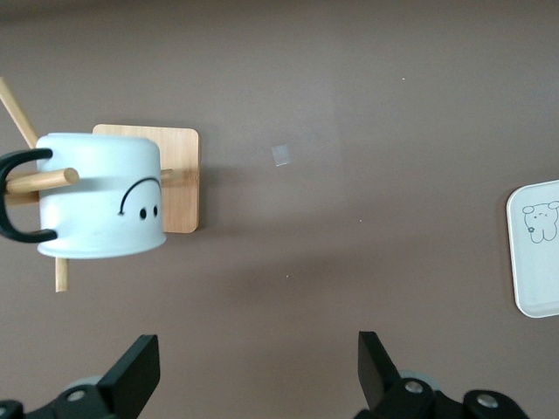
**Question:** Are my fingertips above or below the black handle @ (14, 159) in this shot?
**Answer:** Below

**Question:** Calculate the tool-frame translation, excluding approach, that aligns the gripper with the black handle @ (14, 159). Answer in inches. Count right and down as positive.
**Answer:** -6.1, -3.6

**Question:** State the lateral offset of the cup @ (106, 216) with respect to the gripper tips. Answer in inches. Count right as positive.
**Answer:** -4.3

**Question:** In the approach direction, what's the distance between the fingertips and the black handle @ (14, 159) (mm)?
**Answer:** 51

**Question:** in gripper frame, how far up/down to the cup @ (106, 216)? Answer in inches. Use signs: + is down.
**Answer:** -2.1

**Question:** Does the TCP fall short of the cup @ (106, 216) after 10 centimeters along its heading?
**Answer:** No

